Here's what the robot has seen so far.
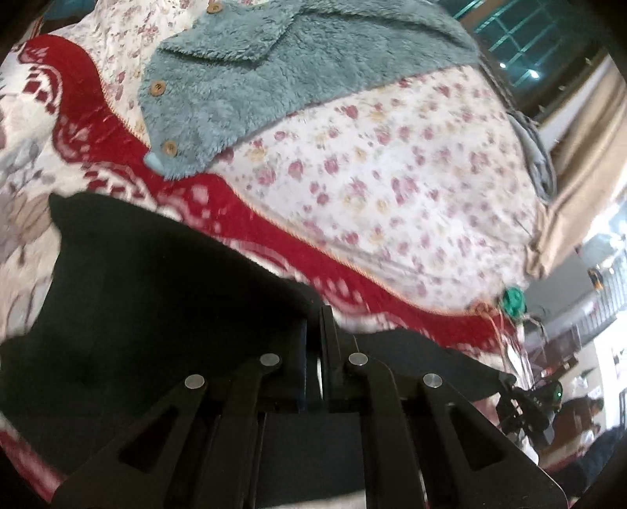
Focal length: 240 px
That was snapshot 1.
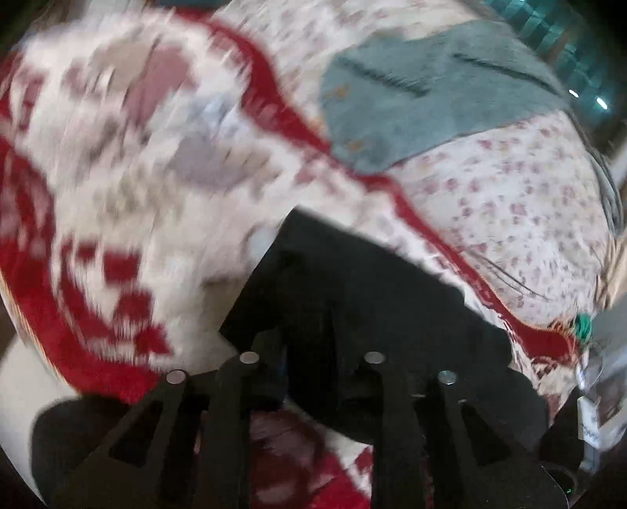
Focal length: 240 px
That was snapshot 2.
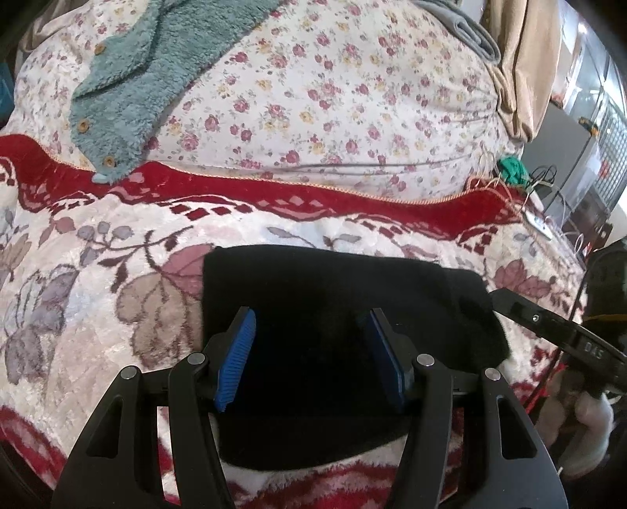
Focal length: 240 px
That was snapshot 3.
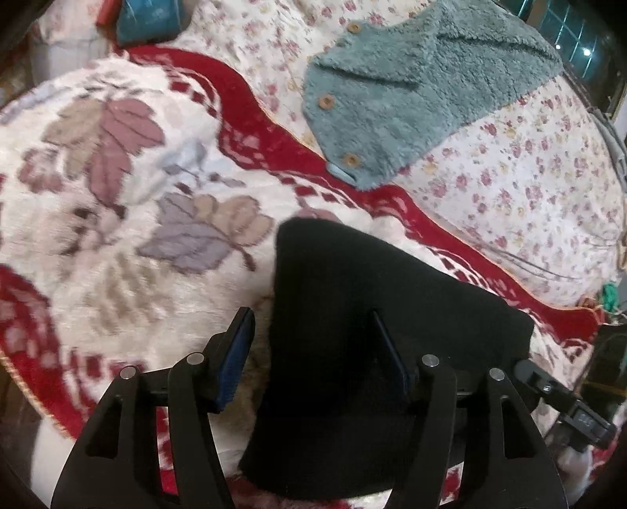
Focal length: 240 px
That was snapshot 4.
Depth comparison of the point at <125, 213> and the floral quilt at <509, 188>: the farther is the floral quilt at <509, 188>.
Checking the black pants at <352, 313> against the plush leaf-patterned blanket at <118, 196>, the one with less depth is the black pants.
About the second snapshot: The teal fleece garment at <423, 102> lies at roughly 36 centimetres from the camera.
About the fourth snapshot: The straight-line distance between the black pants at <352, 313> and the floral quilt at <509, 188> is 48 centimetres.
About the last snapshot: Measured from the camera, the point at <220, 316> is 16 centimetres away.
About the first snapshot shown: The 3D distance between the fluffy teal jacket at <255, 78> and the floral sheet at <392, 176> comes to 30 centimetres.
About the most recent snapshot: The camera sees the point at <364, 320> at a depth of 12 centimetres.
